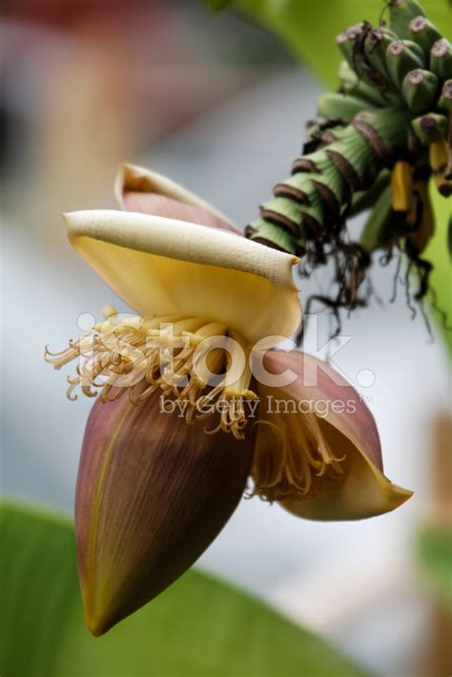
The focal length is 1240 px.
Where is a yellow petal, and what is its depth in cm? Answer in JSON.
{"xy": [189, 270], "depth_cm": 80.7}
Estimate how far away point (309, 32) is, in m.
1.158
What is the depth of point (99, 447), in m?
0.812
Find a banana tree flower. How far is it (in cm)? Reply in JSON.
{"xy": [198, 398], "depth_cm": 81.2}
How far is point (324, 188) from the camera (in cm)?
84.9
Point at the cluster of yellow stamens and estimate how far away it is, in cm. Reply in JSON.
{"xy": [163, 366], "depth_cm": 82.6}
